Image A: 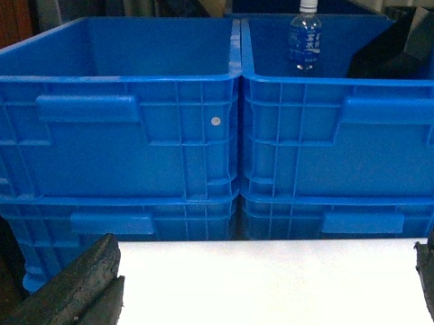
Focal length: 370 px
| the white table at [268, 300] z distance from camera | 38 centimetres |
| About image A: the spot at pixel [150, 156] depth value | 42 centimetres |
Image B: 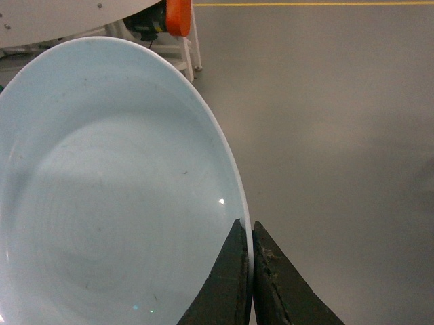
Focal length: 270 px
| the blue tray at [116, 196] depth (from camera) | 13 centimetres |
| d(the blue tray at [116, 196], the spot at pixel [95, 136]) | 4 centimetres |
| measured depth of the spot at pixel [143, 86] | 12 centimetres |
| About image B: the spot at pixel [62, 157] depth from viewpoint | 15 centimetres |
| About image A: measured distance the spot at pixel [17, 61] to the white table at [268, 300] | 44 centimetres |
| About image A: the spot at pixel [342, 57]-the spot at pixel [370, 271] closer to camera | The spot at pixel [370, 271] |
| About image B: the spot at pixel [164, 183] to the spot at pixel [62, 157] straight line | 7 centimetres |
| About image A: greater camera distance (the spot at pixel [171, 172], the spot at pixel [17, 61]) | The spot at pixel [17, 61] |
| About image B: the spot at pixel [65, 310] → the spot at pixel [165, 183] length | 9 centimetres |
